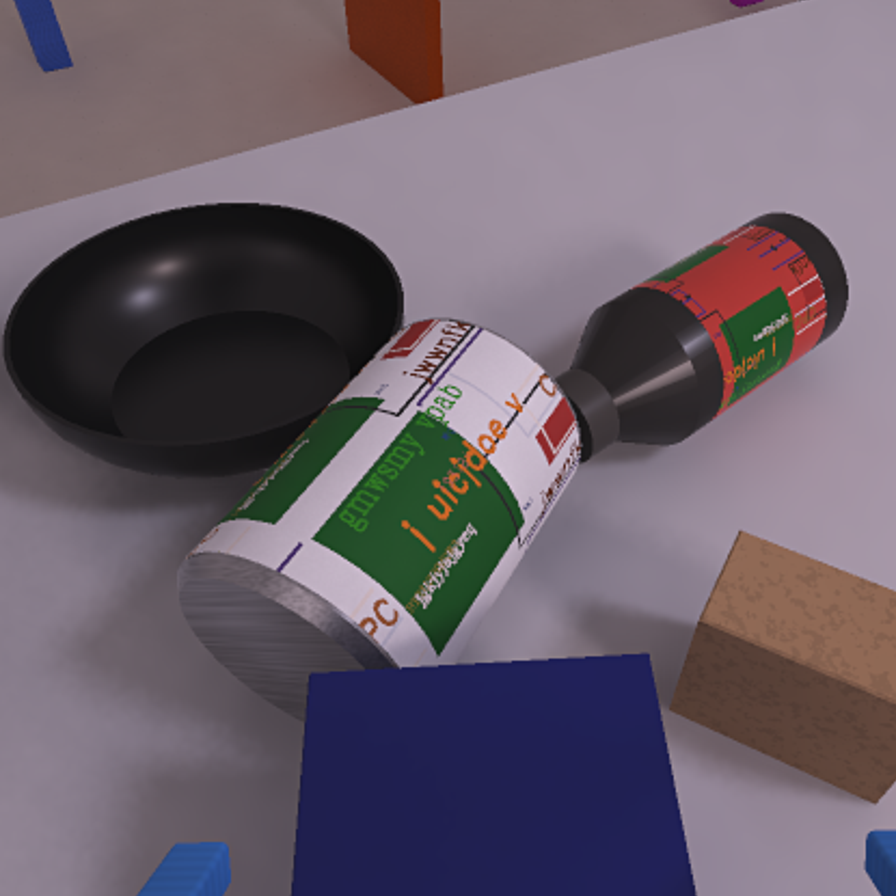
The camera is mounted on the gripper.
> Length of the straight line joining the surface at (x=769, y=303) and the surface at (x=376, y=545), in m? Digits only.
0.179
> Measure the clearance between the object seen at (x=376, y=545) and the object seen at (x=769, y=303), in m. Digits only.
0.008
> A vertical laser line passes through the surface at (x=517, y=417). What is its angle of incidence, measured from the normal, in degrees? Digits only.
41
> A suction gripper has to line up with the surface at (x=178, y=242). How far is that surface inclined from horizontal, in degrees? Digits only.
72
